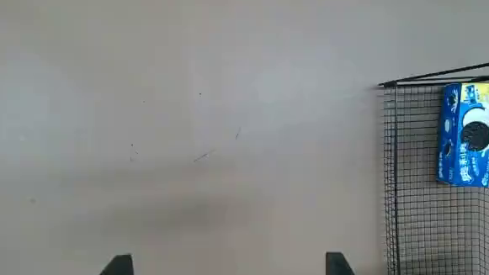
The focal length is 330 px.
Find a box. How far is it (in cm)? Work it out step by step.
Location: (466, 118)
Edge pixels: (463, 185), (469, 83)
Apparent span = √((469 − 463)² + (185 − 83)²) = 102 px
True span ≈ 16.9 cm
Depth = focal length × true span ÷ apparent span = 330 × 16.9 ÷ 102 = 54.7 cm
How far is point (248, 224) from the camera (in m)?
0.606
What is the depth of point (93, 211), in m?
0.599
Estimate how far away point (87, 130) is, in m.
0.588
